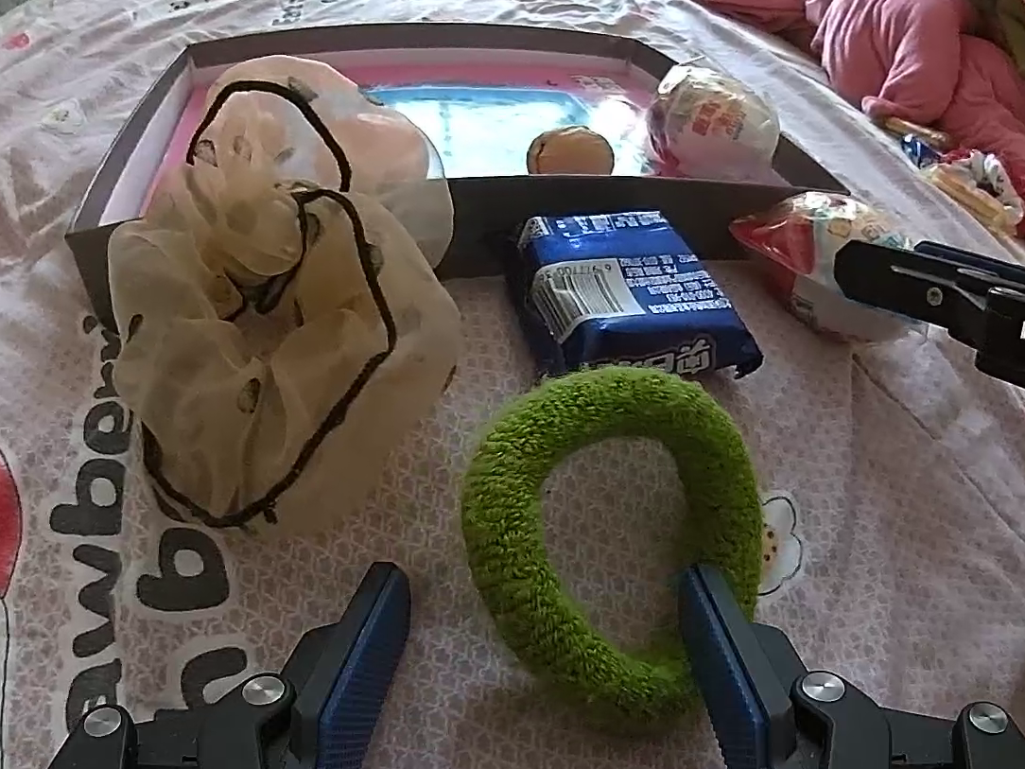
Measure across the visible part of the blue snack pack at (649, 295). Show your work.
True size ≈ 6.2 cm
Edges: (513, 295), (727, 295)
Size in the image = 727 - 513 = 214 px
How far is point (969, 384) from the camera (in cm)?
20.5
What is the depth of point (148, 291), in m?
0.105
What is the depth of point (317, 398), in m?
0.115
